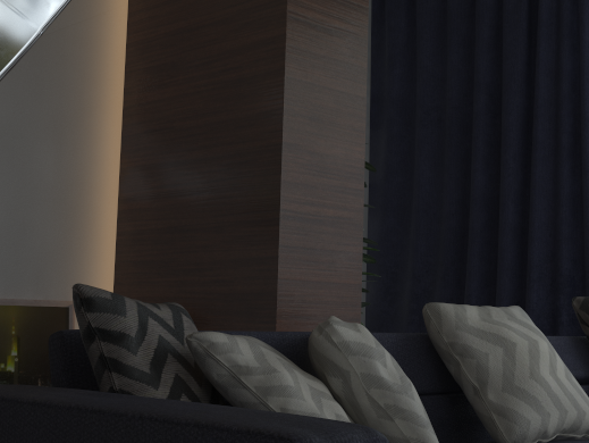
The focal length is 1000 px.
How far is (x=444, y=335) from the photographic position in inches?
105

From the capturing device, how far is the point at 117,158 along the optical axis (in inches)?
182

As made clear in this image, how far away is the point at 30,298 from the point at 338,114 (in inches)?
59.6

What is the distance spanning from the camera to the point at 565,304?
463 centimetres

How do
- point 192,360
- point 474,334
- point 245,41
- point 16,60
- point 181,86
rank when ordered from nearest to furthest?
point 16,60 < point 192,360 < point 474,334 < point 245,41 < point 181,86

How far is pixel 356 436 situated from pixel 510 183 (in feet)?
12.3

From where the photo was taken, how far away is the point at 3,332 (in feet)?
13.8

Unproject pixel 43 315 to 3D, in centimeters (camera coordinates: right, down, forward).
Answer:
(-105, 39, 433)

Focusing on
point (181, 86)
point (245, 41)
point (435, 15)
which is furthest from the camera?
point (435, 15)

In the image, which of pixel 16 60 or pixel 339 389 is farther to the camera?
pixel 339 389

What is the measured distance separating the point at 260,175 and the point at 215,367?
1.97 metres

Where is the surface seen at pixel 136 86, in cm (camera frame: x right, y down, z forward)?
(-68, -59, 445)

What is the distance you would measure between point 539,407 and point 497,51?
9.46 feet

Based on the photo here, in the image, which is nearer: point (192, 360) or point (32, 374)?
point (192, 360)

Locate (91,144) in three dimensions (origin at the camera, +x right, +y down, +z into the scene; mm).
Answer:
(-894, -340, 4537)

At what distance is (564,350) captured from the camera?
3315 millimetres

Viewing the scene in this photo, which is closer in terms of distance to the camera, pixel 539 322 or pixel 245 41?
pixel 245 41

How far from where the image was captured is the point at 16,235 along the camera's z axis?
4271mm

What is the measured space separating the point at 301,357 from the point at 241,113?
5.56ft

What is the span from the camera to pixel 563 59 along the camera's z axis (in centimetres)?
474

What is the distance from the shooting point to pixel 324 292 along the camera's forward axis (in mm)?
3848

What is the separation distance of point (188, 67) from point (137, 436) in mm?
2914

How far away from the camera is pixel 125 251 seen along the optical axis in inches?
173
